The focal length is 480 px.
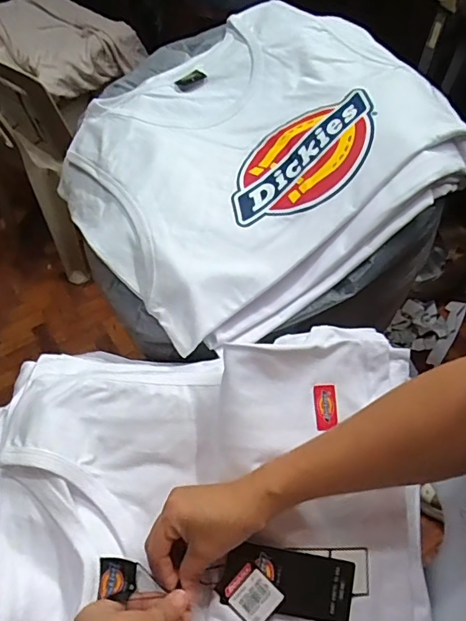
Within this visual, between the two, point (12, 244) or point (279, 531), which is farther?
point (12, 244)

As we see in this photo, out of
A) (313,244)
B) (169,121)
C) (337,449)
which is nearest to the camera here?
(337,449)

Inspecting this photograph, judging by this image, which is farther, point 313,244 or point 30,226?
point 30,226

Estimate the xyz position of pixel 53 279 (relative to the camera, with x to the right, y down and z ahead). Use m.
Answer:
(-0.541, -0.097, 1.446)

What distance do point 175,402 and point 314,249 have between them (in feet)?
0.738

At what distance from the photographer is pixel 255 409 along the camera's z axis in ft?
1.406

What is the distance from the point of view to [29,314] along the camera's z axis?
4.637 feet

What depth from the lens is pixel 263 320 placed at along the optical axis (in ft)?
1.728

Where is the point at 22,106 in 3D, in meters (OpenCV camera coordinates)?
(-0.517, -0.503, 1.160)

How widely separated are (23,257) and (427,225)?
133.9cm

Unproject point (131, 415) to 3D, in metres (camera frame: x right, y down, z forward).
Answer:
(-0.094, 0.096, 0.449)

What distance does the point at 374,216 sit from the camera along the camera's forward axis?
20.77 inches

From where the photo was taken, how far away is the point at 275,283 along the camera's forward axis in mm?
524

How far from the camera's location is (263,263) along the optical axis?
0.524m

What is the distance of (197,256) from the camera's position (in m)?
0.519

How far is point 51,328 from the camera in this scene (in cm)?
140.1

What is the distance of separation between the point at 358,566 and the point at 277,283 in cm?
27.6

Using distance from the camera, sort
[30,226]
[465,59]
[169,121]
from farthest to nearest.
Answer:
[30,226], [465,59], [169,121]

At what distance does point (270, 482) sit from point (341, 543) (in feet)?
0.347

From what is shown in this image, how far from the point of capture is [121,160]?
0.588m

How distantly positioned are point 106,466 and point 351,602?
0.787 feet

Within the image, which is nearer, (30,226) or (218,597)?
(218,597)

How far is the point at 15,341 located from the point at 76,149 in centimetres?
88.2
